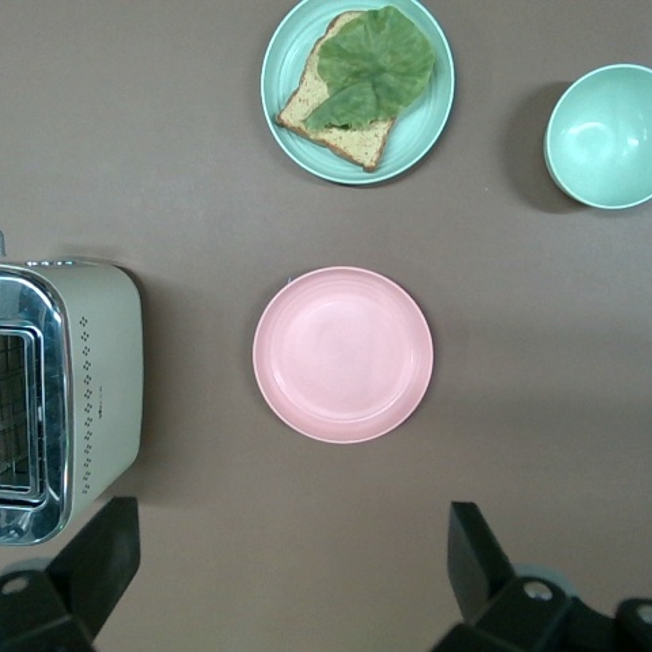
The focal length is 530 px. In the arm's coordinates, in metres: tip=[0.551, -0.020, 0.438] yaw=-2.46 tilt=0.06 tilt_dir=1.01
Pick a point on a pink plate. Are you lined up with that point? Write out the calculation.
Pink plate: at (344, 353)
Spot straight below the gripper: (340, 344)
Offset right in the picture: about 0.005 m
Offset up in the picture: about -0.010 m
Picture right, in the arm's axes = (cos(yaw), sin(yaw)) = (cos(-2.46), sin(-2.46)) = (-0.777, -0.630)
Picture up, in the arm's axes = (-sin(yaw), cos(yaw)) = (0.630, -0.777)
Move = offset right * picture right + offset up * picture up = 0.005 * (-0.777, -0.630) + (-0.010) * (0.630, -0.777) = (-0.010, 0.005) m
Goal = tip + move = (0.551, -0.020) + (-0.010, 0.005) = (0.541, -0.015) m
Length of the move = sqrt((-0.010)^2 + 0.005^2) = 0.011 m
Lined up (within 0.02 m)? 0.011 < 0.02, so yes
